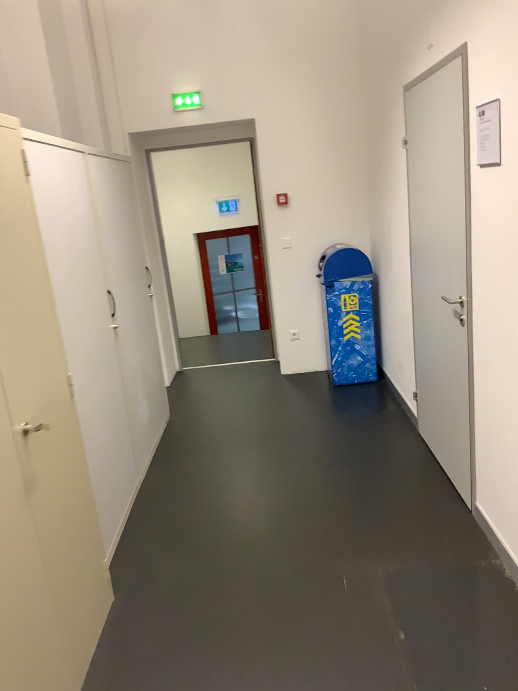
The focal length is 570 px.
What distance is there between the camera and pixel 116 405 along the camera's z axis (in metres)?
3.04

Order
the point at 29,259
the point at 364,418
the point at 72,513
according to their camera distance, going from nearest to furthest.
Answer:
the point at 29,259 < the point at 72,513 < the point at 364,418

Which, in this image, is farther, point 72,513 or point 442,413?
point 442,413

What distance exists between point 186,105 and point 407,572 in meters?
3.68

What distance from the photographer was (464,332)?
245 centimetres

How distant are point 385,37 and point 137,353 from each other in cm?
248

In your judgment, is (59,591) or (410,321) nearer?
(59,591)

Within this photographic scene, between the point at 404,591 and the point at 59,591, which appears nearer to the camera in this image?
the point at 59,591

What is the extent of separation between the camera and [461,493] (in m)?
2.74

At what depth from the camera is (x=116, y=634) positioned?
2172mm

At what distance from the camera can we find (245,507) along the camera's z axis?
2947 millimetres

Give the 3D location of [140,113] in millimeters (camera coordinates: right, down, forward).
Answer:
(-917, -1751, 4477)

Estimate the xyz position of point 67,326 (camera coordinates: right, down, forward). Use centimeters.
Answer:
(-77, -5, 232)

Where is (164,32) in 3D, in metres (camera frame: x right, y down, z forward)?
(-0.71, -2.32, 4.36)

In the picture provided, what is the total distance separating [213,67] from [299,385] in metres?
2.58

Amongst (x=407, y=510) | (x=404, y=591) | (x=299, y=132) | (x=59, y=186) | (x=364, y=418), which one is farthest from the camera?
(x=299, y=132)

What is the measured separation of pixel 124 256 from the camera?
147 inches

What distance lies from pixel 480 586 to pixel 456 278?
1.26 metres

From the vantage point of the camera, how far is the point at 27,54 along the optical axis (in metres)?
3.64

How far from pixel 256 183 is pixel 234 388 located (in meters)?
1.68

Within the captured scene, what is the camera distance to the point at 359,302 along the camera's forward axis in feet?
14.4

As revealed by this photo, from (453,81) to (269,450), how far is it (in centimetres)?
226

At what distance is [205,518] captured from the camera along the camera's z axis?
9.47 ft
